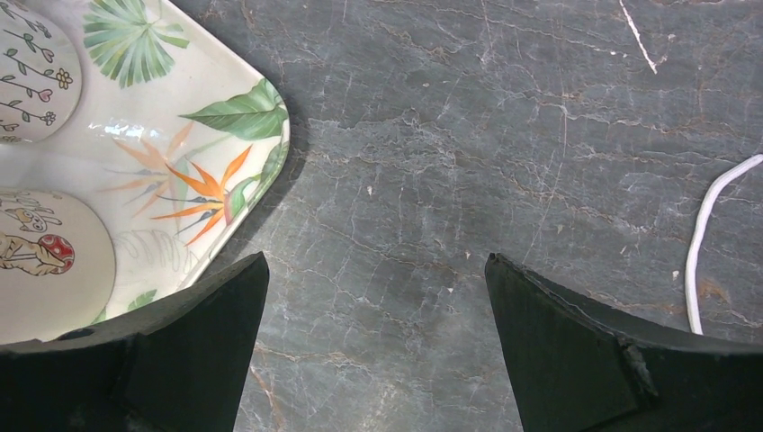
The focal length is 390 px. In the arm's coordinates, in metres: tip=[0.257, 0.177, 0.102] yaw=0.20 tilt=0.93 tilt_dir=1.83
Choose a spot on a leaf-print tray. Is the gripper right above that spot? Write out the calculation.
Leaf-print tray: pixel (167, 148)
Spot straight below the gripper: (388, 249)
Error right in the image ≈ -0.144 m
Error up in the image ≈ 0.065 m
Image right, in the arm's axes = (cos(yaw), sin(yaw)) = (cos(0.20), sin(0.20)) = (0.980, 0.199)
Image up, in the arm's axes = (-sin(yaw), cos(yaw)) = (-0.199, 0.980)
Move = error right × image right + error up × image up = -0.144 × (0.980, 0.199) + 0.065 × (-0.199, 0.980) = (-0.154, 0.035) m
Target = tip + move = (0.257, 0.177) + (-0.154, 0.035) = (0.103, 0.212) m
Distance to move = √((-0.154)² + 0.035²) = 0.158 m
Lined up (within 0.02 m)? 0.158 ≥ 0.02, so no
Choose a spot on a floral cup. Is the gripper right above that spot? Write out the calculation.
Floral cup: pixel (40, 72)
Spot straight below the gripper: (388, 249)
Error right in the image ≈ -0.199 m
Error up in the image ≈ 0.102 m
Image right, in the arm's axes = (cos(yaw), sin(yaw)) = (cos(0.20), sin(0.20)) = (0.980, 0.199)
Image up, in the arm's axes = (-sin(yaw), cos(yaw)) = (-0.199, 0.980)
Move = error right × image right + error up × image up = -0.199 × (0.980, 0.199) + 0.102 × (-0.199, 0.980) = (-0.215, 0.060) m
Target = tip + move = (0.257, 0.177) + (-0.215, 0.060) = (0.042, 0.237) m
Distance to move = √((-0.215)² + 0.060²) = 0.223 m
Lined up (within 0.02 m)? 0.223 ≥ 0.02, so no
